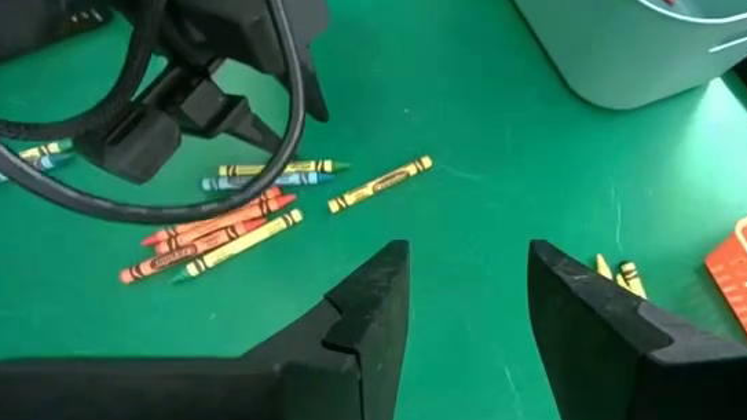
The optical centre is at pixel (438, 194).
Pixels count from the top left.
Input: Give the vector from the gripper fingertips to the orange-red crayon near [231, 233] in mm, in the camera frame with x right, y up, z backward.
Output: (-143, -11, -183)
